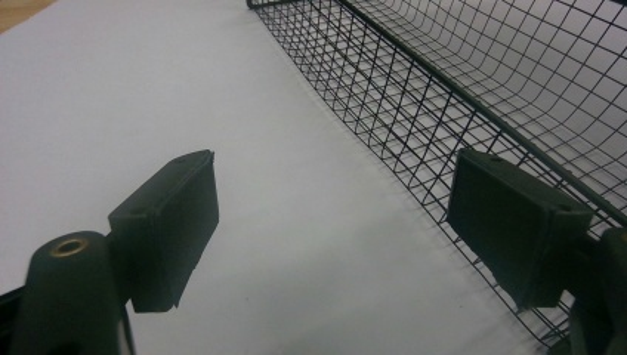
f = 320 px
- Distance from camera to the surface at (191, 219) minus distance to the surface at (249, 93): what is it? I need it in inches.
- Approximately -6.5 inches
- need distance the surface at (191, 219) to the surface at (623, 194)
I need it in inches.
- Approximately 10.0 inches
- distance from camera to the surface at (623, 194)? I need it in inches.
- Approximately 7.8 inches
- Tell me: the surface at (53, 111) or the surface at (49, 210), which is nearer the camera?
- The surface at (49, 210)
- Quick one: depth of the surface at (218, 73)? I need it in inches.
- Approximately 10.5 inches
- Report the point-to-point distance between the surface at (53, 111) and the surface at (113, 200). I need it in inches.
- Approximately 4.1 inches
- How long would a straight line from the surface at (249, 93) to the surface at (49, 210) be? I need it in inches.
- Approximately 5.8 inches
